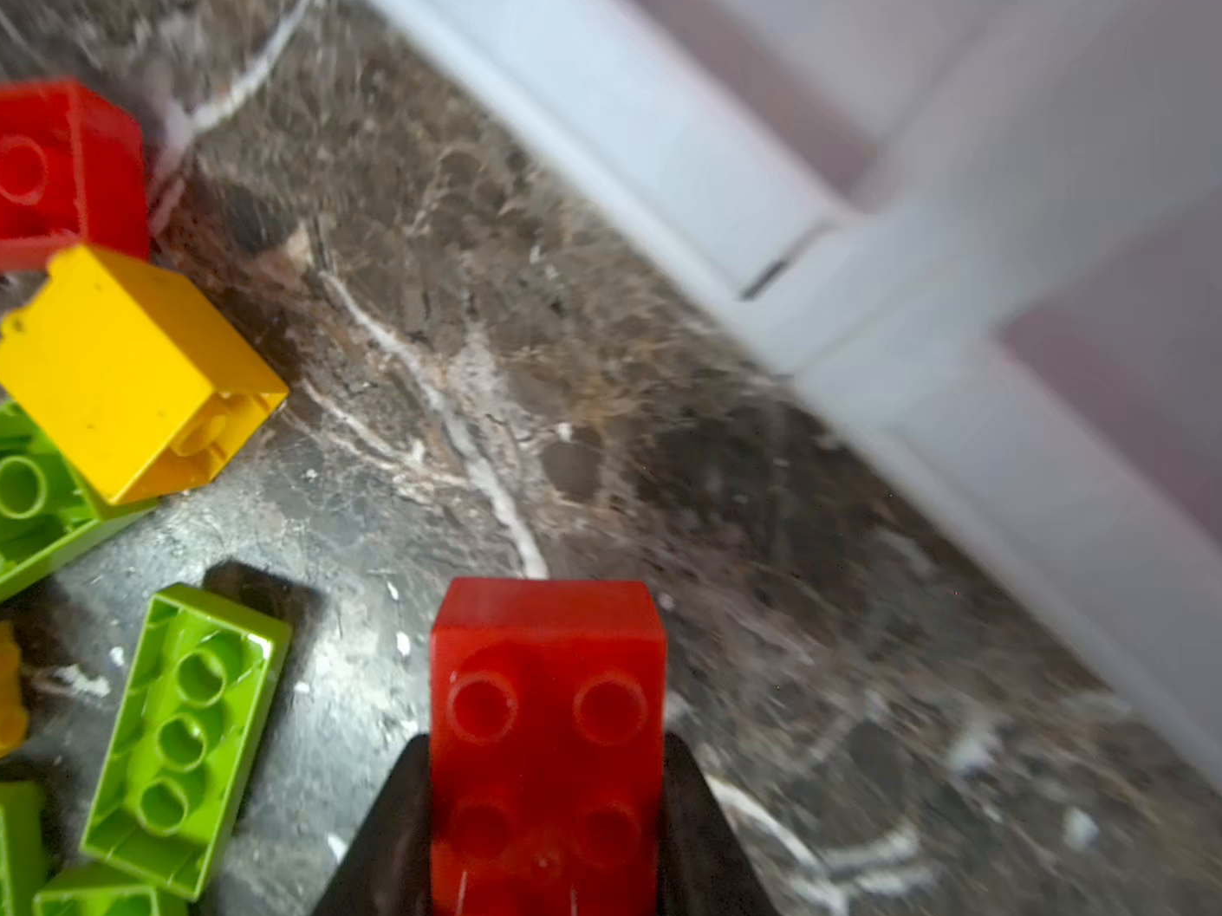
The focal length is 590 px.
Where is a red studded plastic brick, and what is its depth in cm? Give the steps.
Location: (547, 654)
Opposite edges: (431, 756), (661, 756)
Span in pixels = 661 - 431 = 230 px
Actual span: about 3.0 cm
Distance = focal length * actual span / span in pixels = 590 * 3.0 / 230 = 7.7 cm
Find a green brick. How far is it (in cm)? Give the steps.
Location: (211, 650)
Opposite edges: (142, 876), (227, 600)
Span in pixels = sqrt((227 - 142)^2 + (876 - 600)^2) = 289 px
Actual span: about 6.8 cm
Distance = focal length * actual span / span in pixels = 590 * 6.8 / 289 = 13.9 cm
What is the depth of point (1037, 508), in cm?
9.7
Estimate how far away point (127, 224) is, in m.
0.13
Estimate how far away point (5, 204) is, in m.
0.13
